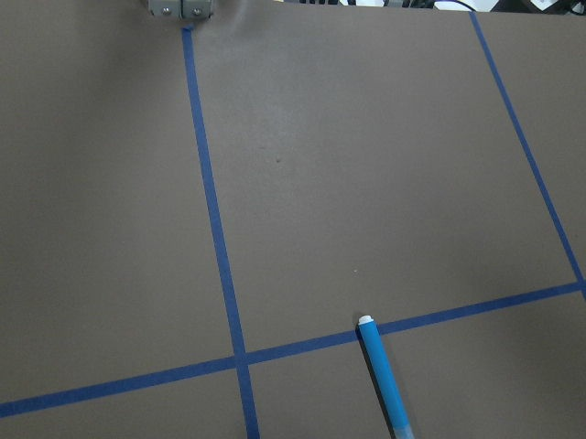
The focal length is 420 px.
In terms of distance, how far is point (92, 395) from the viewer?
1.071ft

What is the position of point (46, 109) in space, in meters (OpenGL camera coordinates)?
(-0.231, 0.105, -0.396)

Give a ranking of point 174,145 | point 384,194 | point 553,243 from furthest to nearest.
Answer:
point 553,243, point 384,194, point 174,145

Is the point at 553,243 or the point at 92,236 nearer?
the point at 92,236

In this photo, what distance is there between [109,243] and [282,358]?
18.0cm

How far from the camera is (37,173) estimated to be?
0.374 metres

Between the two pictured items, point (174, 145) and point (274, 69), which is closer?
point (174, 145)

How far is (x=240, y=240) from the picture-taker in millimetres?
399

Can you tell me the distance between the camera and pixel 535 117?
557mm

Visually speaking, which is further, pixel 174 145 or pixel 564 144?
pixel 564 144

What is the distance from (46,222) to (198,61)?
0.738 feet

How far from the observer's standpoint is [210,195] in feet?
1.335

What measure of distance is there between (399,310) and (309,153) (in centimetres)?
18.5

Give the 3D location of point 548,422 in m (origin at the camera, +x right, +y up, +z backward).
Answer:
(0.250, -0.196, -0.412)

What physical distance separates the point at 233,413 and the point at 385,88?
39.1 centimetres

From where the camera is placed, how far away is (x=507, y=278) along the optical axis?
1.505 ft

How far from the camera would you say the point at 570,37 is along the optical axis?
2.089 ft

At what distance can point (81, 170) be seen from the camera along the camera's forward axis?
0.384 m

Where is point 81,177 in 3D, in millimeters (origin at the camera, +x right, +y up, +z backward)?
(-190, 39, -382)

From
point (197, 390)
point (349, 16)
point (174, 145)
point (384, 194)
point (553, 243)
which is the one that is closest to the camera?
point (197, 390)

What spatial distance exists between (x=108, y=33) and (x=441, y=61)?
399 millimetres

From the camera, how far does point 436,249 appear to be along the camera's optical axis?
0.449 m

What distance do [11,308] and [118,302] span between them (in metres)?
0.079
